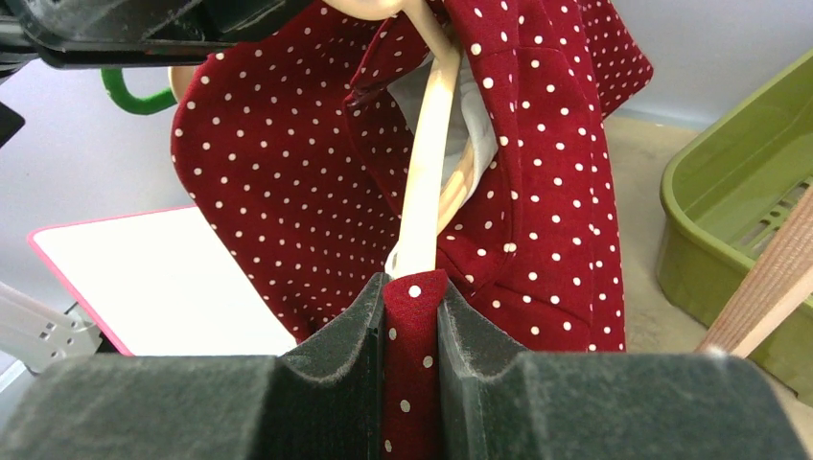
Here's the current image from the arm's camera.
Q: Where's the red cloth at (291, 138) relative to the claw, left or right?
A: left
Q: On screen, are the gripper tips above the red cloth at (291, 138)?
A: no
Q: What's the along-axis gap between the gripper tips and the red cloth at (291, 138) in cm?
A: 9 centimeters
